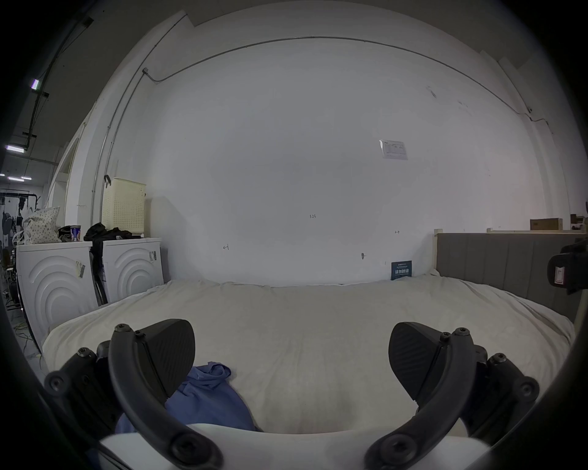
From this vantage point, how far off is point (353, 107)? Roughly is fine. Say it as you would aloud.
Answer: One hundred ten centimetres.
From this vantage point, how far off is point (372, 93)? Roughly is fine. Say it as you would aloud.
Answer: One hundred six centimetres.
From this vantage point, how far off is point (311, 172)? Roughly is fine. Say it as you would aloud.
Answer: One hundred eighteen centimetres.
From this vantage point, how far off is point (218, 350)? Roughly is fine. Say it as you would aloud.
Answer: Forty-one centimetres.
